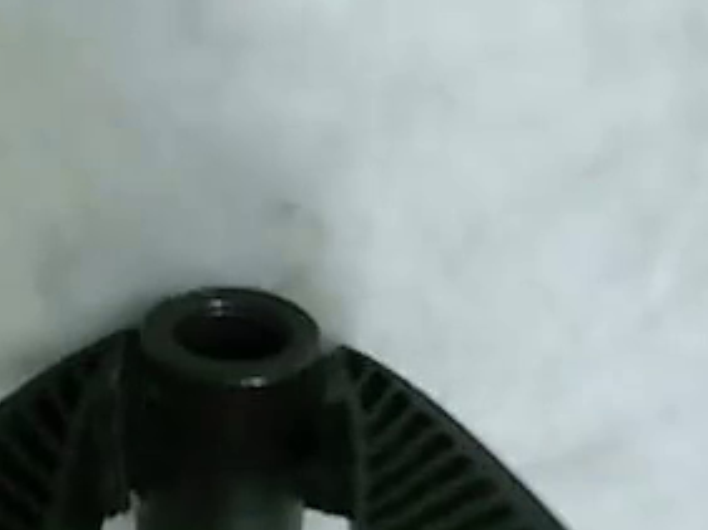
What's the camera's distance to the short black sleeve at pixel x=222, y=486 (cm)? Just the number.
12

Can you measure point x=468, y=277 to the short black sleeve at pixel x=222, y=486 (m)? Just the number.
0.04

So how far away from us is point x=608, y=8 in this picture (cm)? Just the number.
12

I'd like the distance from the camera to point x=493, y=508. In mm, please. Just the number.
103

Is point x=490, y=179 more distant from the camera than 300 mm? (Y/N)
N

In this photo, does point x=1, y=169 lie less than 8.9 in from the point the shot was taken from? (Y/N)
Y

